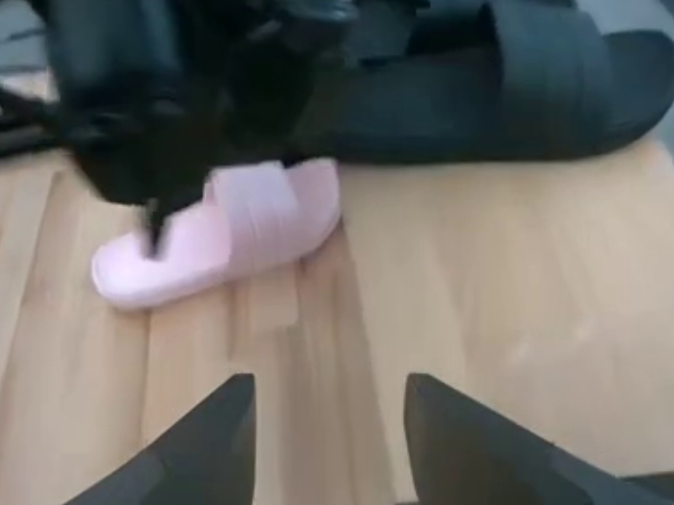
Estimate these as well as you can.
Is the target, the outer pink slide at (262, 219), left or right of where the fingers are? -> left
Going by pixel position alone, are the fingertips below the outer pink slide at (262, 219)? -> yes
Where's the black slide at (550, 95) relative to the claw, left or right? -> right
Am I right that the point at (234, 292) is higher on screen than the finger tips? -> yes
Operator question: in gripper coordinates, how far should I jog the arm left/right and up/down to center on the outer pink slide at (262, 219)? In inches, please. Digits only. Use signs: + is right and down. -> [-1.2, 2.4]
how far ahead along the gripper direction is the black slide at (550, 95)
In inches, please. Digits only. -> 10.3
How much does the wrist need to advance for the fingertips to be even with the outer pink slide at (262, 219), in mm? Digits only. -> 399
